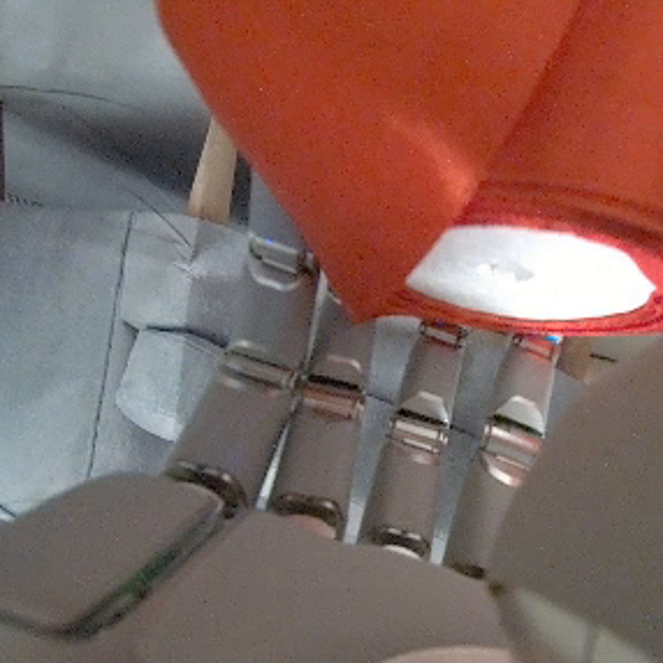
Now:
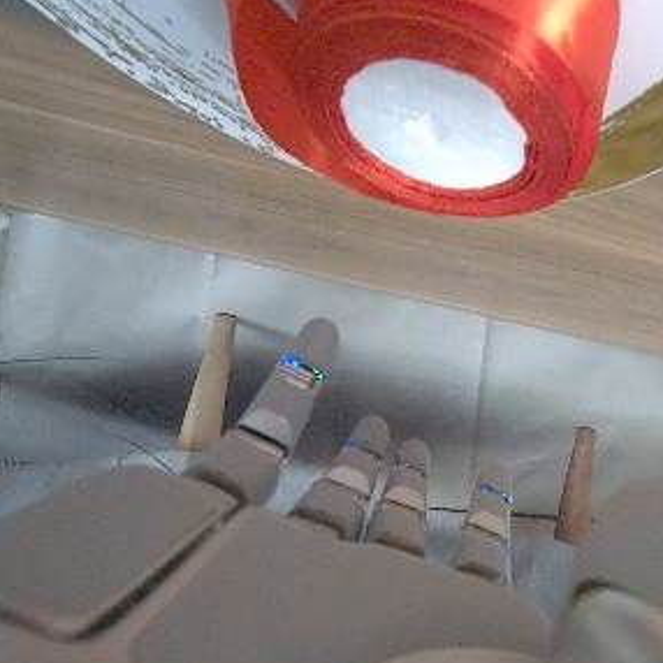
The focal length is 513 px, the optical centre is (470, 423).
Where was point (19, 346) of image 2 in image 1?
[18, 70]
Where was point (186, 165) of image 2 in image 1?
out of view
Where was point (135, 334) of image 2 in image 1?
[140, 76]
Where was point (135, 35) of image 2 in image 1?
out of view
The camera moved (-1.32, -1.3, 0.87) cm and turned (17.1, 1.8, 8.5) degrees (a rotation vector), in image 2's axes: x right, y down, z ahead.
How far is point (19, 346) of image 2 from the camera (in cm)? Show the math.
Match in image 1: (18, 70)
Lens distortion: small, but non-square pixels can throw off triangulation
Depth by eye ≈ 43.8 cm
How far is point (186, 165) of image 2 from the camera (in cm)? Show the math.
Match in image 1: out of view, so can't triangulate
Depth by eye ≈ 30.7 cm
